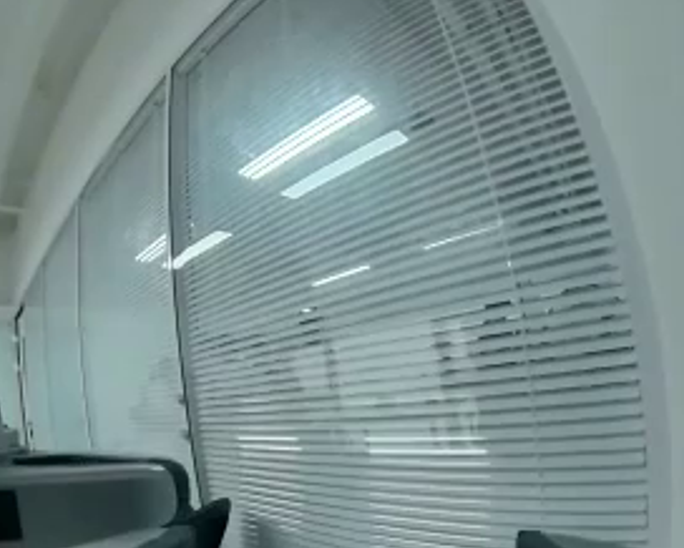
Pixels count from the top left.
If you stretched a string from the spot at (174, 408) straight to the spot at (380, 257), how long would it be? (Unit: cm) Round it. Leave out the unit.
87

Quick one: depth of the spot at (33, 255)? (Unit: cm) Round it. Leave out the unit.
309

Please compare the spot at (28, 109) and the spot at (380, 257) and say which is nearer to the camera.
spot at (380, 257)

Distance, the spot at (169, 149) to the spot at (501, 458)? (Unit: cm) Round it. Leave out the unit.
141

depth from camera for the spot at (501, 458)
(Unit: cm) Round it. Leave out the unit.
53

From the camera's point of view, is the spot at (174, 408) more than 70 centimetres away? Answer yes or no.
Yes

